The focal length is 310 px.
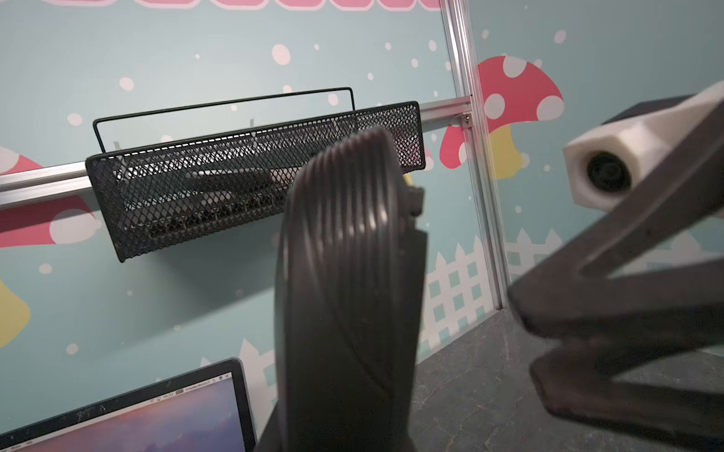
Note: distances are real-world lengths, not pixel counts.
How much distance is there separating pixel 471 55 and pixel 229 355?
2.356ft

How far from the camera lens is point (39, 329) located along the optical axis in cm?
33.1

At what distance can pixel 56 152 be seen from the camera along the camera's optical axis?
34.9 centimetres

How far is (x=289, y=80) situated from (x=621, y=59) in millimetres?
511

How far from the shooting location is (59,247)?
0.345 m

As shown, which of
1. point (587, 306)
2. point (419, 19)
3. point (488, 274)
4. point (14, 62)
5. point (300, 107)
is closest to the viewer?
point (587, 306)

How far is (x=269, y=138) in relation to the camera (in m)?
0.310

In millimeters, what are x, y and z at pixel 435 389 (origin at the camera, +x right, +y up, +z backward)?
(114, -245, -510)

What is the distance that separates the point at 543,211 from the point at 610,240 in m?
0.666

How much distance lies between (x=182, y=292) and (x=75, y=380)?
148mm

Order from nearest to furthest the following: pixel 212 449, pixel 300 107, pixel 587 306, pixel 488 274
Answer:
pixel 587 306
pixel 212 449
pixel 300 107
pixel 488 274

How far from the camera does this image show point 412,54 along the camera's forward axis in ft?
2.178

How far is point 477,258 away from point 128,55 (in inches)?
29.05

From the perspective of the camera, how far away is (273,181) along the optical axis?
0.322 metres

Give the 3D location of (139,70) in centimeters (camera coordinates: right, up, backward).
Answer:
(-30.4, 19.8, -40.1)

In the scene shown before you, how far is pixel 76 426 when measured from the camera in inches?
10.40

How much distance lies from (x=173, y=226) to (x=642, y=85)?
2.154 feet

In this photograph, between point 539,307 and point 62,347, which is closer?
point 539,307

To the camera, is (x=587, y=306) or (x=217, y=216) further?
(x=217, y=216)

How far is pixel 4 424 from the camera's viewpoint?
1.018 ft

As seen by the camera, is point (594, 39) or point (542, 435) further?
point (594, 39)

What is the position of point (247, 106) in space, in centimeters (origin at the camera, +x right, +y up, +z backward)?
(-17.8, 17.1, -46.7)

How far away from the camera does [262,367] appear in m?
0.476
